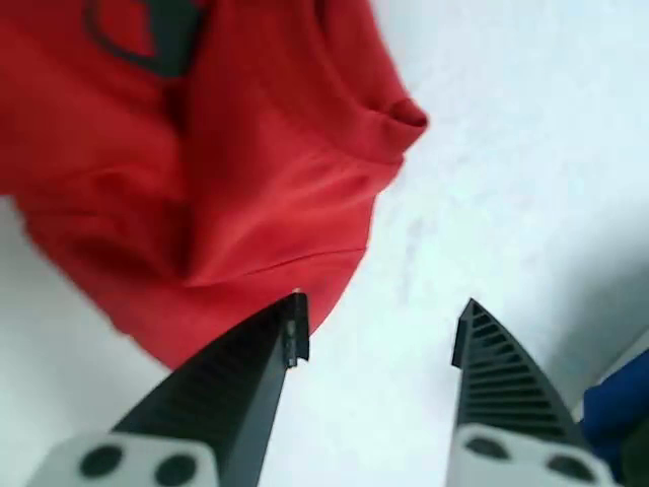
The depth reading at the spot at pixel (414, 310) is 20.5 cm.
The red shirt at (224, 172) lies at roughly 17.1 cm from the camera.
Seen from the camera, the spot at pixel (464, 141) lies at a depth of 18.0 cm.
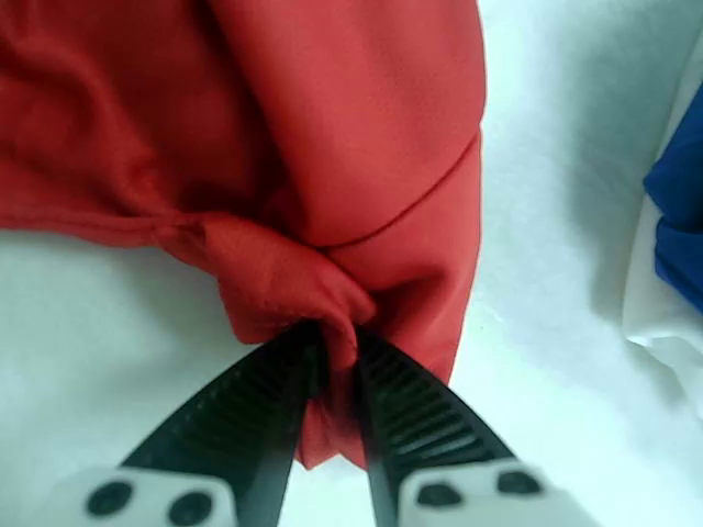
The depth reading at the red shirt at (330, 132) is 11.1 cm.
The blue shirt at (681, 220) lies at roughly 12.6 cm from the camera.
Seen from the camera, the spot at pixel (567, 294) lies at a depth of 15.4 cm.
